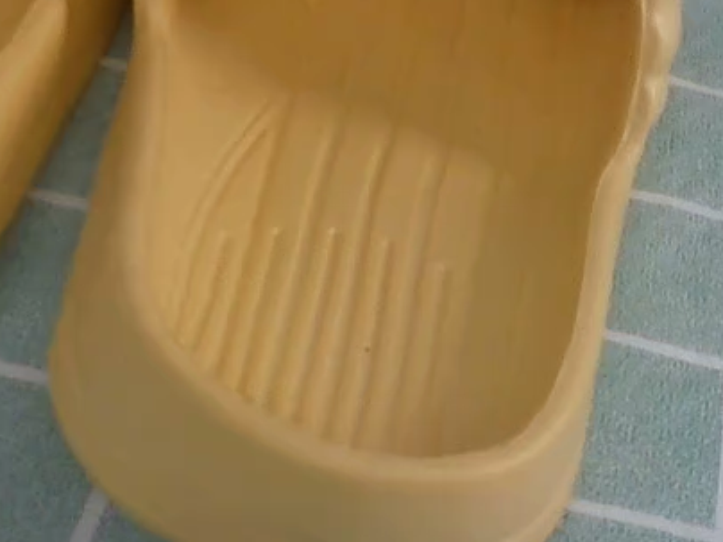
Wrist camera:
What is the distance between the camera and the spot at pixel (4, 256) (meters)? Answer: approx. 0.281 m
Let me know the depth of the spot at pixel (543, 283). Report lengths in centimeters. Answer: approx. 26.4 cm
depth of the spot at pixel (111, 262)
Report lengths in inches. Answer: approx. 9.1 in
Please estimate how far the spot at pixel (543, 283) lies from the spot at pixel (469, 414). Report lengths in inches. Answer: approx. 1.1 in
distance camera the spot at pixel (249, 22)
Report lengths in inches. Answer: approx. 11.9 in
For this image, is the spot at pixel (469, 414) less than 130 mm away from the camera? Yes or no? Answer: no
